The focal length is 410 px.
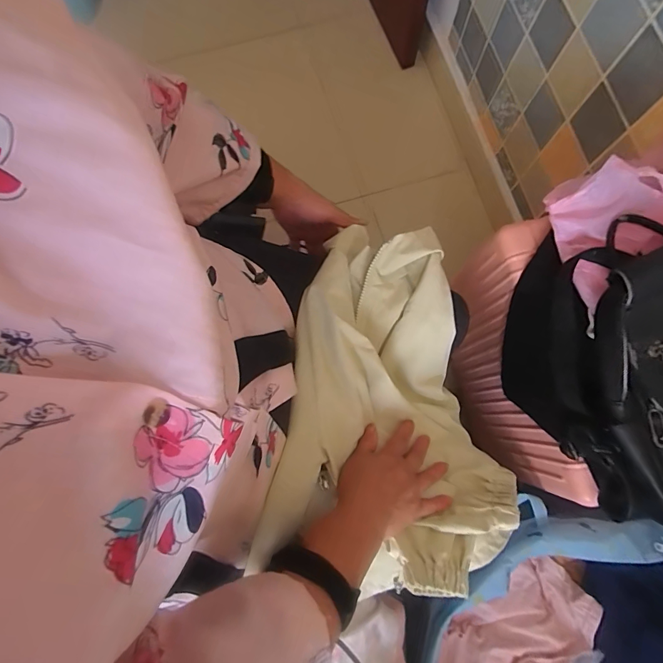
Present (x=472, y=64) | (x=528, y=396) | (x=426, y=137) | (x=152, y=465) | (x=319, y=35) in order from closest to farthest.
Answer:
(x=152, y=465), (x=528, y=396), (x=472, y=64), (x=426, y=137), (x=319, y=35)

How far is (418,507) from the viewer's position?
16.82 inches

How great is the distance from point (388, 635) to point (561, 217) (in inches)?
22.90

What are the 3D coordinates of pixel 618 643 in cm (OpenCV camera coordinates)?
(44.0, 47.7, 62.1)

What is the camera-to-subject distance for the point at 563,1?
0.72m

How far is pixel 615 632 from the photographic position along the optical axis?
62.6 cm

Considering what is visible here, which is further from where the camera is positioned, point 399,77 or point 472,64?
point 399,77

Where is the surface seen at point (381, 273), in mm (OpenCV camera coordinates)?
(59, -70, 484)

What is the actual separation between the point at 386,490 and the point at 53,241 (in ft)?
1.13

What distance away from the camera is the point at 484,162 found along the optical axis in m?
1.08

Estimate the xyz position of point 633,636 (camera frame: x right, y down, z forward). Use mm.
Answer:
(462, 467, 621)

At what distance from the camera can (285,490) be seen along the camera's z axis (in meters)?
0.39

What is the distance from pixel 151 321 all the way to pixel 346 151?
1279 mm

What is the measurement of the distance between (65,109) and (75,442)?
0.14 metres

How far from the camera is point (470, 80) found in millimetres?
1072

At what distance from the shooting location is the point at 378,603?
514 millimetres

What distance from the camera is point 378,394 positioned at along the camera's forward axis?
0.45m

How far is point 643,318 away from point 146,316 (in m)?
0.52

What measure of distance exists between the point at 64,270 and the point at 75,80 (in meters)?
0.08

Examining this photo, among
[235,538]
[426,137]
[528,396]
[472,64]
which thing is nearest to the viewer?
[235,538]

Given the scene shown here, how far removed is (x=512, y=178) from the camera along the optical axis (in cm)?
99.0

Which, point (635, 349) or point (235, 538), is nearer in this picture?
point (235, 538)

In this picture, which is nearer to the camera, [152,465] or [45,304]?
[45,304]
